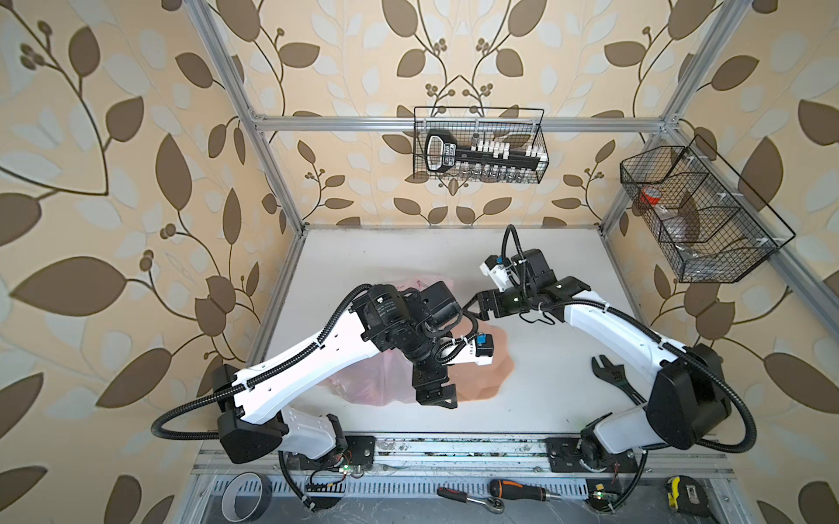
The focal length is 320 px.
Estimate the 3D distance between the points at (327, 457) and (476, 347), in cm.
39.7
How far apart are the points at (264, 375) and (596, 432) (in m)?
0.622
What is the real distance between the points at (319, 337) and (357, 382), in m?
0.398
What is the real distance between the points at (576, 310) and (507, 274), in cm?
21.2
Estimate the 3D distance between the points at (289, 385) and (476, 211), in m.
0.940
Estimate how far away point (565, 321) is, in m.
0.604
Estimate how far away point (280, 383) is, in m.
0.402
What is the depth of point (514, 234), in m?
0.663
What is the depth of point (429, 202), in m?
1.181
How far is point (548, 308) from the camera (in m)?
0.608
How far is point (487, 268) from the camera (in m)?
0.777
